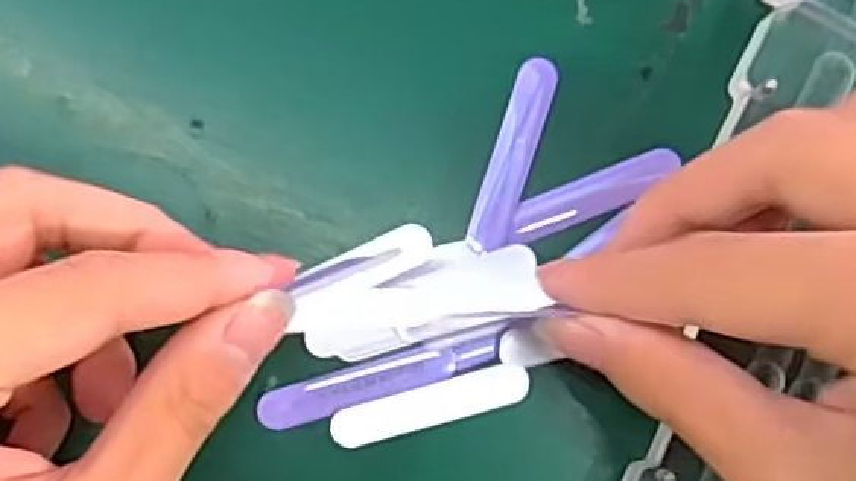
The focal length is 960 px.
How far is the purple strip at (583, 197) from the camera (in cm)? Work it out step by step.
Opposite edges: (512, 231), (679, 165)
True size ≈ 4.5 cm
Size in pixels = √((679 − 512)² + (231 − 165)²) = 180 px
Distance = focal length × true size ÷ size in pixels = 960 × 4.5 ÷ 180 = 24.0 cm
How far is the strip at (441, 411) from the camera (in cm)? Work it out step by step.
Opposite edges: (330, 435), (529, 378)
True size ≈ 5.3 cm
Size in pixels = √((529 − 330)² + (435 − 378)²) = 207 px
Distance = focal length × true size ÷ size in pixels = 960 × 5.3 ÷ 207 = 24.6 cm
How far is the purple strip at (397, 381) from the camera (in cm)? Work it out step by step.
Opposite edges: (257, 419), (503, 337)
True size ≈ 6.5 cm
Size in pixels = √((503 − 257)² + (419 − 337)²) = 259 px
Distance = focal length × true size ÷ size in pixels = 960 × 6.5 ÷ 259 = 24.1 cm
